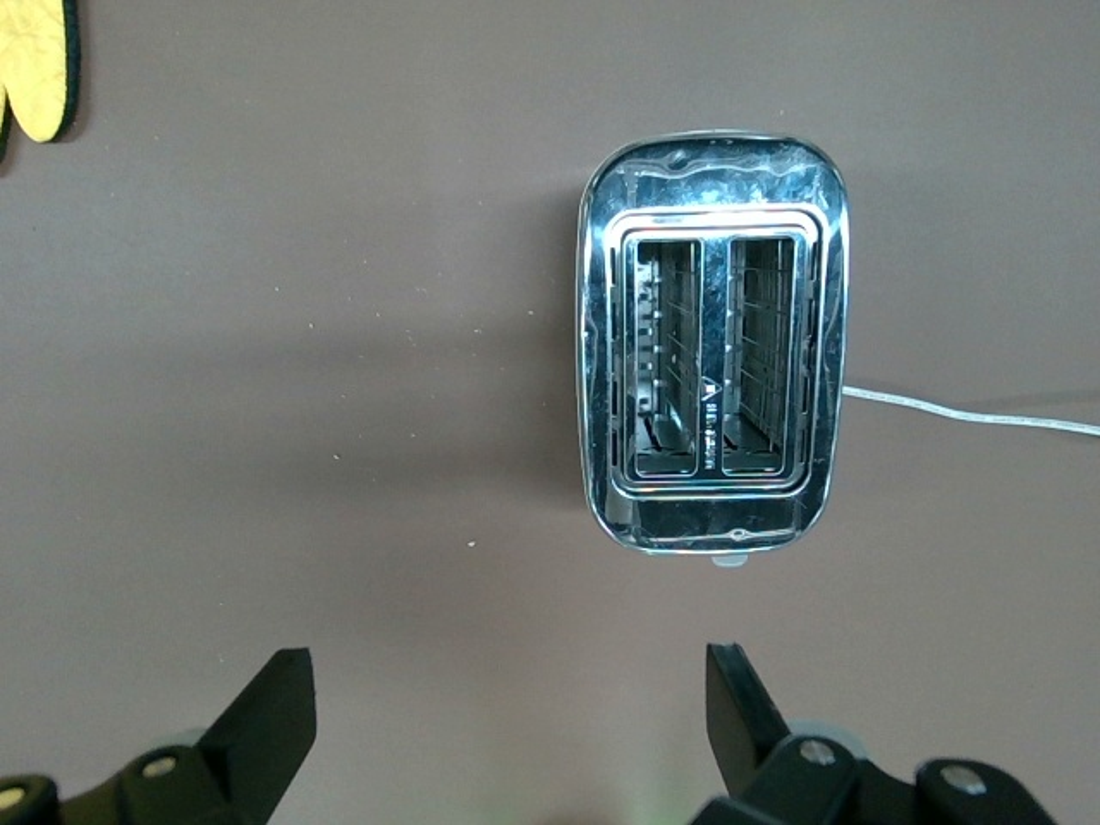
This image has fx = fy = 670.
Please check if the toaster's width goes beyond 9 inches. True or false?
false
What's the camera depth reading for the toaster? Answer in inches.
15.7 inches
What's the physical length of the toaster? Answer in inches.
9.7 inches
